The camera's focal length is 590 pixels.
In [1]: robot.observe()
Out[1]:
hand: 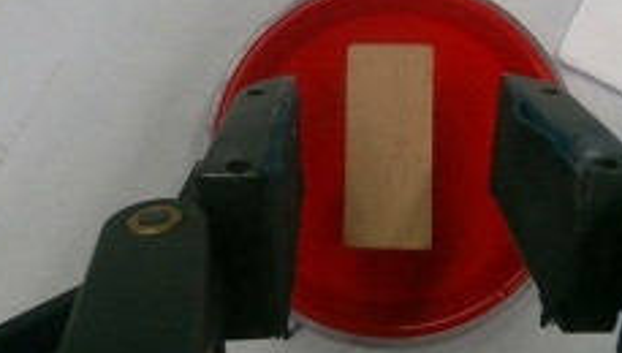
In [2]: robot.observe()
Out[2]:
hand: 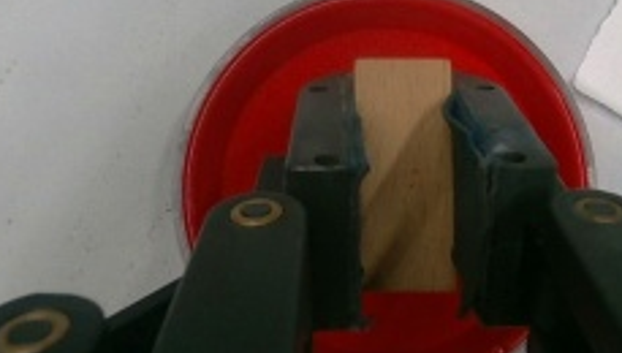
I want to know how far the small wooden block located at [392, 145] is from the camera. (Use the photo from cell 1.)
9.6 centimeters
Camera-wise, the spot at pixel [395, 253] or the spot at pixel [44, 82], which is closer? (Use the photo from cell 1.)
the spot at pixel [395, 253]
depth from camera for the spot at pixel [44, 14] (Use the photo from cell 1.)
15.0 centimeters
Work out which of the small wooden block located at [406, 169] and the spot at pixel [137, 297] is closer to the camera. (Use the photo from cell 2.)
the small wooden block located at [406, 169]
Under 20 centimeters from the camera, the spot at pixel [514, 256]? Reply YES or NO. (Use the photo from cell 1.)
YES
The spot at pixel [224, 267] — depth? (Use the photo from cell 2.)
6.7 centimeters
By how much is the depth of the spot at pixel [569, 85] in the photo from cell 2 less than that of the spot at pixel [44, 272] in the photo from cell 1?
2.6 centimeters
